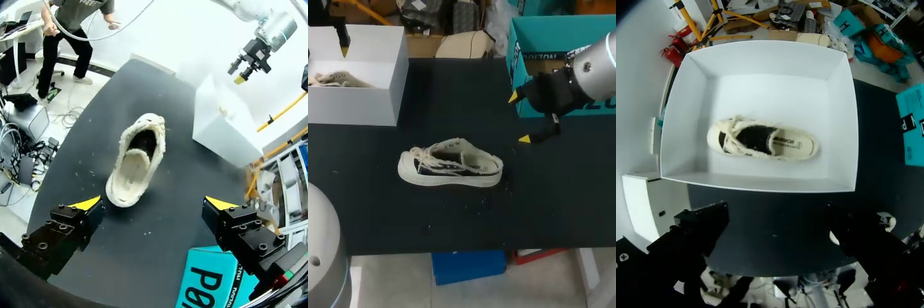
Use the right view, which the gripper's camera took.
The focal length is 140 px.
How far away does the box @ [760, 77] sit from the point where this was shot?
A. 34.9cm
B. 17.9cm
A
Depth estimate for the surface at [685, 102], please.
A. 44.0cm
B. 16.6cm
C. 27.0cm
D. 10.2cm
C
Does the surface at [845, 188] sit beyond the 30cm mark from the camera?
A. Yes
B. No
B
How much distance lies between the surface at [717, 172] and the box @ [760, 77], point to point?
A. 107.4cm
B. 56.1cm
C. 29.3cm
C
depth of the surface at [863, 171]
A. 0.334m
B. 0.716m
A
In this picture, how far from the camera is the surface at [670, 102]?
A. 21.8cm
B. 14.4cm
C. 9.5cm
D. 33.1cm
A
